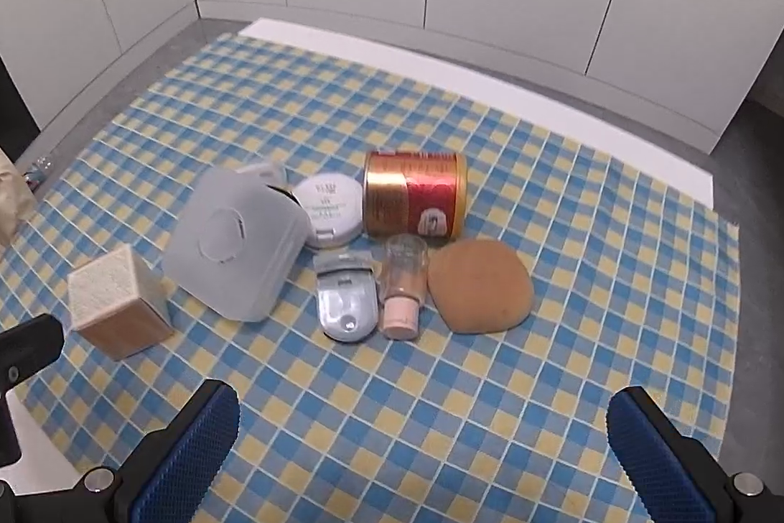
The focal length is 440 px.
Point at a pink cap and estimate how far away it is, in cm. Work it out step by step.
Pixel: (399, 317)
Edges: (399, 340), (401, 296)
Size in pixels = √((401 − 399)² + (340 − 296)²) = 44 px
Actual size ≈ 2.5 cm
Distance from the camera = focal length × actual size / size in pixels = 440 × 2.5 / 44 = 25.0 cm
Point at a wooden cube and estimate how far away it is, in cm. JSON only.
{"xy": [115, 294], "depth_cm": 20.2}
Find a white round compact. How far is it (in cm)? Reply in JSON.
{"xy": [331, 197], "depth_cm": 28.8}
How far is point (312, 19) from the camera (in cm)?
120.9
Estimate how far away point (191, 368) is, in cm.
23.5
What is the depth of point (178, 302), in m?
0.258
